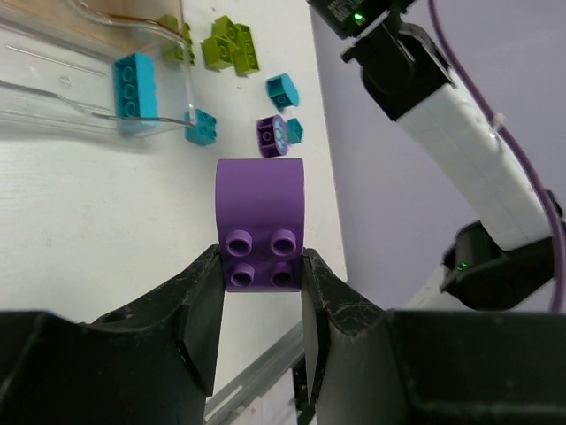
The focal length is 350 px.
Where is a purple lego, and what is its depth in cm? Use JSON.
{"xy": [260, 192], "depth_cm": 12.5}
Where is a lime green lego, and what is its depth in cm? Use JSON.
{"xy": [217, 52], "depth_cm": 43.1}
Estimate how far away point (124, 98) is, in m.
0.316
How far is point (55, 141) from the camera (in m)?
0.269
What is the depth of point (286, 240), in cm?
12.7
